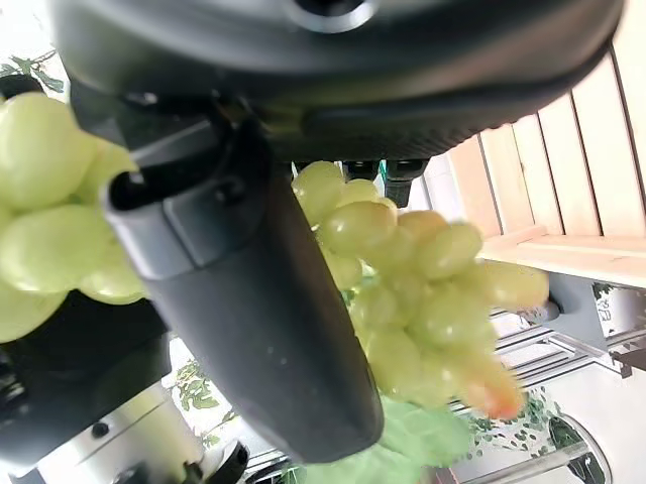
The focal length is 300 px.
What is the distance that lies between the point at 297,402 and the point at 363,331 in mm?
49

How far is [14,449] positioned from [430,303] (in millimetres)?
165

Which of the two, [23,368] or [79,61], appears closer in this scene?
[79,61]

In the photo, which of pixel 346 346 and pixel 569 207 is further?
pixel 569 207

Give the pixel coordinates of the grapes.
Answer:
(424, 292)

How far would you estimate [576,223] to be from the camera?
1.565 feet

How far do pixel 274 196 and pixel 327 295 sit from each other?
0.028 meters

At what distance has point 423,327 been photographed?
0.112 metres

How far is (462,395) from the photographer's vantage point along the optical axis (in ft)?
0.358

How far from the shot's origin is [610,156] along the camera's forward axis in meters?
0.390

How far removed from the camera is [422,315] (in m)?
0.112

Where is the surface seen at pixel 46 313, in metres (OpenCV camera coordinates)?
(-0.100, 0.023, 0.110)

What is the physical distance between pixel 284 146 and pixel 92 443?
15.6 cm

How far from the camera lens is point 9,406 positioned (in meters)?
0.110

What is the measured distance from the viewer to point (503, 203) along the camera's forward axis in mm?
560

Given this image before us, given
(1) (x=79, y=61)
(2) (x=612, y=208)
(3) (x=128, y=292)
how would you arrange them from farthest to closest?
(2) (x=612, y=208)
(3) (x=128, y=292)
(1) (x=79, y=61)

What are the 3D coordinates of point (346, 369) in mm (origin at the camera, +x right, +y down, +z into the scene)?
(7, 30, 77)

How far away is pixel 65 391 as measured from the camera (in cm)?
11.8
